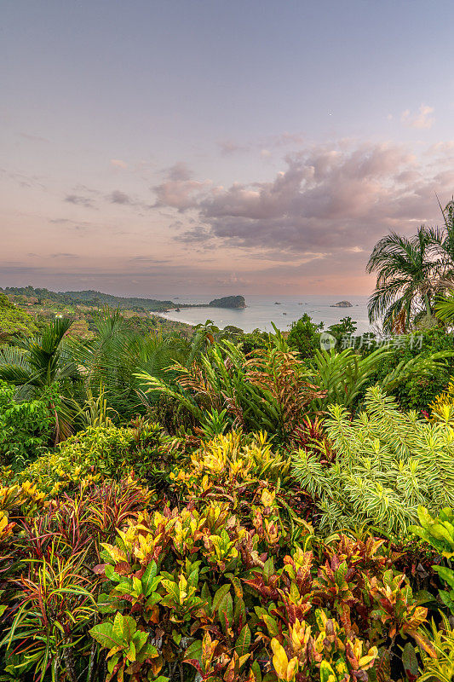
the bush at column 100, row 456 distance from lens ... 346 cm
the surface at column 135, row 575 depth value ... 209 cm
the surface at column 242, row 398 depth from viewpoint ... 406 cm
